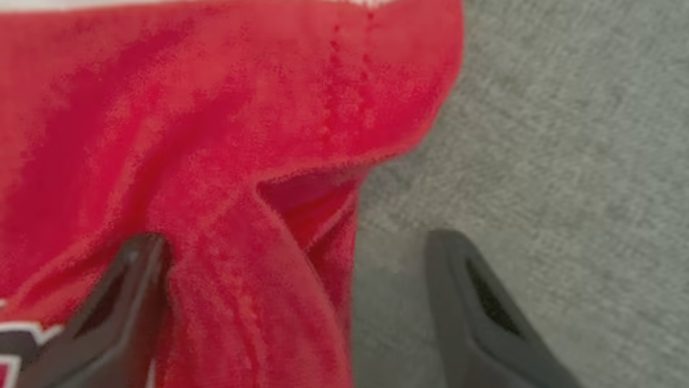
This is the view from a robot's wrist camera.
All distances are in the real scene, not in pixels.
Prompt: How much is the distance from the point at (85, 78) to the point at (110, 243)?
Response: 3.0cm.

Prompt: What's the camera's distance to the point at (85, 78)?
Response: 11.1cm.

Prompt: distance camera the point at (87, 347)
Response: 8.0cm.

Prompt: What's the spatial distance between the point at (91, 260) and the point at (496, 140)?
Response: 7.2cm.

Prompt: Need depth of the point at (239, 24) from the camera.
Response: 11.4cm.

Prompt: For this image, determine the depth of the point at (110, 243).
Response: 10.5cm.

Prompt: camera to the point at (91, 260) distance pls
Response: 10.4cm.

